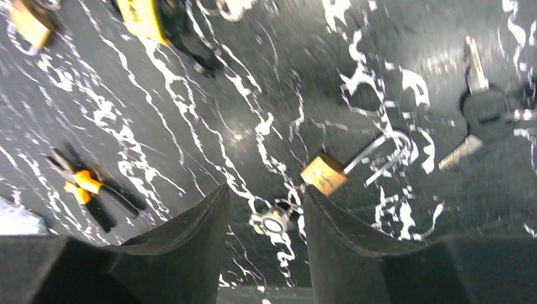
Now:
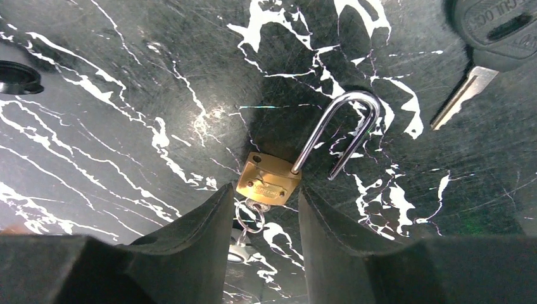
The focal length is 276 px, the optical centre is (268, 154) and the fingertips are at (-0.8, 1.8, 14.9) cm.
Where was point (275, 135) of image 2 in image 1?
[339, 145]
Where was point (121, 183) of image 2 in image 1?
[216, 151]
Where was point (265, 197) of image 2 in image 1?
[320, 185]
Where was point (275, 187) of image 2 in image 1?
[329, 181]
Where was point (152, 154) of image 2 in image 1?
[252, 136]
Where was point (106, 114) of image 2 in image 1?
[237, 102]
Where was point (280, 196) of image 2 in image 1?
[330, 187]
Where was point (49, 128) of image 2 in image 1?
[193, 100]
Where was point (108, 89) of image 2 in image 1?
[248, 87]
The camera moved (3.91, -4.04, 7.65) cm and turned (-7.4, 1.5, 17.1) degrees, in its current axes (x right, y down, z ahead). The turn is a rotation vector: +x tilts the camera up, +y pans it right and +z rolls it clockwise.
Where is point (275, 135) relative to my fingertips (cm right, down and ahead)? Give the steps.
Match in image 1: (339, 145)
Lens distortion: small
Without the rotation = (339, 145) rotated by (7.4, -1.5, -17.1) degrees = (321, 90)
Disparity in x = 321 - 275 = 46 px
Pixels from centre = 321 - 268 = 53 px
Depth = (focal length * move right - pixels from centre * move ahead) / disparity = (276 * 3.91 - 53 * 7.65) / 46 = (1079.16 - 405.45) / 46 = 673.71 / 46 = 14.6 cm
Right of the camera = (x - centre x) * depth / focal length = (275 - 268) * 14.6 / 276 = 0.4 cm
Down from the camera = (y - centre y) * depth / focal length = (135 - 154) * 14.6 / 276 = -1.0 cm
Offset = (right, down, depth) - fingertips = (0.4, -1.0, 14.6) - (-0.8, 1.8, 14.9) = (1.2, -2.8, -0.3) cm
If I closed now, would that point be between the fingertips? no
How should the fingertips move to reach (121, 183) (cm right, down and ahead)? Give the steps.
Match in image 1: (216, 151)
Lens distortion: small
Without the rotation = (216, 151) rotated by (7.4, -1.5, -17.1) degrees = (204, 132)
Disparity in x = 204 - 121 = 83 px
Pixels from centre = 204 - 268 = -64 px
Depth = (focal length * move right - pixels from centre * move ahead) / disparity = (276 * 3.91 - (-64) * 7.65) / 83 = (1079.16 - (-489.6)) / 83 = 1568.76 / 83 = 18.9 cm
Right of the camera = (x - centre x) * depth / focal length = (121 - 268) * 18.9 / 276 = -10.1 cm
Down from the camera = (y - centre y) * depth / focal length = (183 - 154) * 18.9 / 276 = 2.0 cm
Offset = (right, down, depth) - fingertips = (-10.1, 2.0, 18.9) - (-0.8, 1.8, 14.9) = (-9.3, 0.2, 4.0) cm
If I closed now, would that point be between the fingertips? no
